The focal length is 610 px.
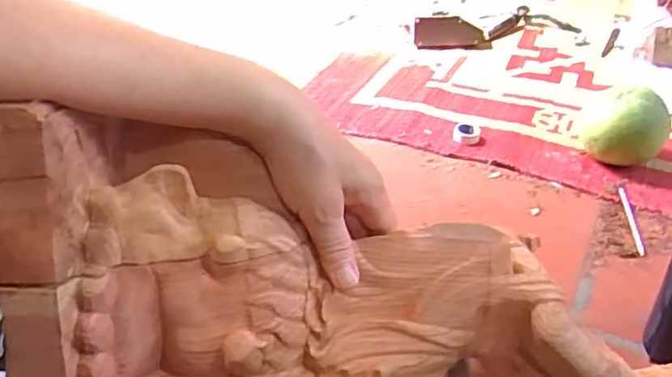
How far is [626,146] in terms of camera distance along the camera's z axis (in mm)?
984

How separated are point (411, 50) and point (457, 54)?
109 mm

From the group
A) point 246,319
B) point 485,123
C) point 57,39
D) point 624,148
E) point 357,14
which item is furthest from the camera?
point 357,14

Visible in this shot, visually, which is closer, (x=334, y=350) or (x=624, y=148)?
(x=334, y=350)

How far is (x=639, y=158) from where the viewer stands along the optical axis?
99.2 cm

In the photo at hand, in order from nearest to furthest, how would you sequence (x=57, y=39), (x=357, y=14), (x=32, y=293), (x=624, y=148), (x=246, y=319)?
(x=57, y=39), (x=32, y=293), (x=246, y=319), (x=624, y=148), (x=357, y=14)

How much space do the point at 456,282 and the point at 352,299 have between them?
65 millimetres

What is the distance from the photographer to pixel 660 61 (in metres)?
1.346

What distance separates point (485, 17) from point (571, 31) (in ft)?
0.702

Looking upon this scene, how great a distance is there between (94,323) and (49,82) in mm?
125

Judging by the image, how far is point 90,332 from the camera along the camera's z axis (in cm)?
31.4

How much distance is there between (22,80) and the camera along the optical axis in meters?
0.270

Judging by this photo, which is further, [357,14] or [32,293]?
[357,14]

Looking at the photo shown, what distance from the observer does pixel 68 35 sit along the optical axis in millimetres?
269

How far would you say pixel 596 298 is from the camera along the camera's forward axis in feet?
2.592

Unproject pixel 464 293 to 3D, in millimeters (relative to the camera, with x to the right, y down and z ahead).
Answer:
(80, 65, 377)

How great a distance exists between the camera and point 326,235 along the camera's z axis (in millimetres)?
359

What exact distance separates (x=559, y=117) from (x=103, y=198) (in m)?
1.024

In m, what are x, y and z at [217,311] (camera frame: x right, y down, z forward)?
(-0.066, 0.069, 0.339)

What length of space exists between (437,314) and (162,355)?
6.55 inches

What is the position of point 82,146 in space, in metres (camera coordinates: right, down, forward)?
(-0.130, -0.022, 0.312)

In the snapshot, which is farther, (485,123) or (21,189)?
(485,123)

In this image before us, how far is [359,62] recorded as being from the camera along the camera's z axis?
138.8cm
